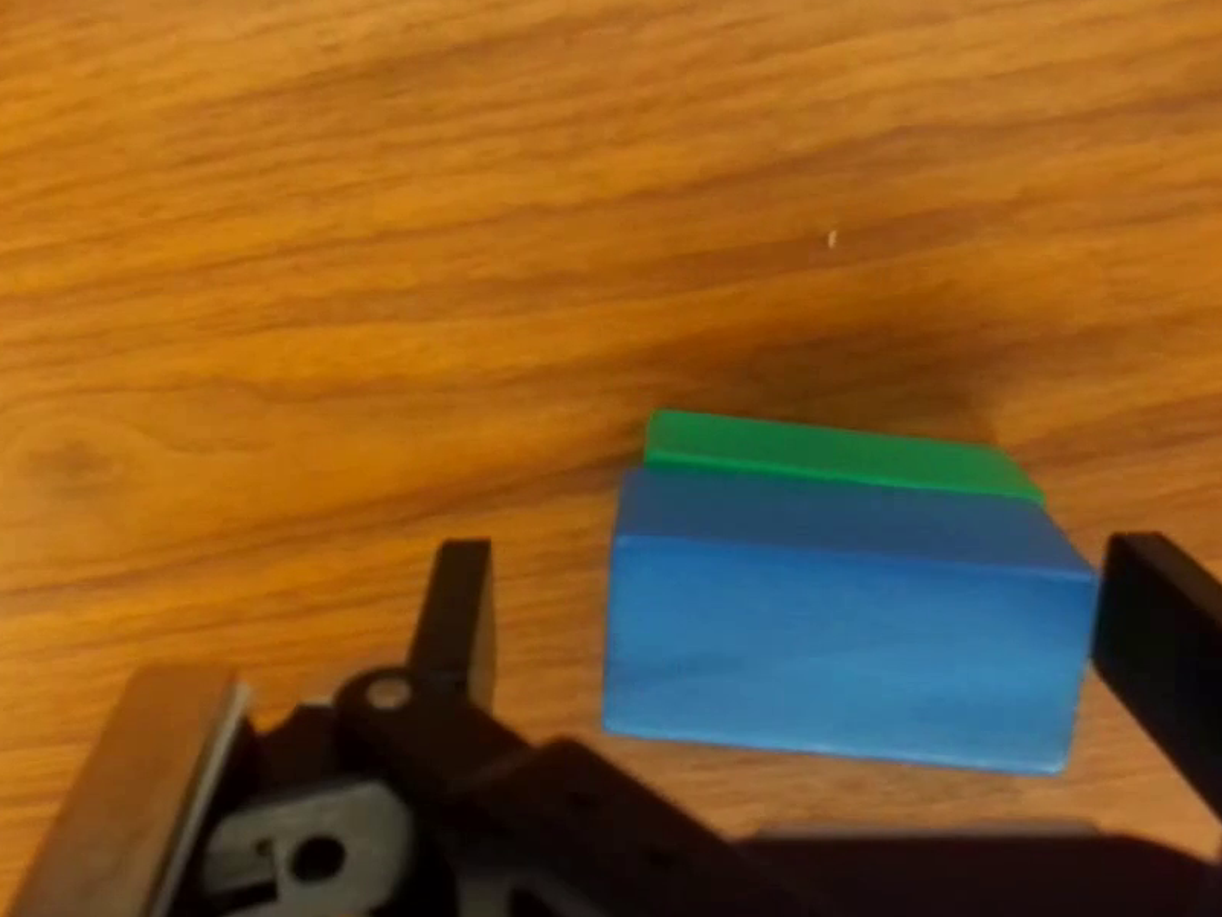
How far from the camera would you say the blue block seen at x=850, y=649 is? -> Depth: 15 cm.
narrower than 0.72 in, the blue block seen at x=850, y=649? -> no
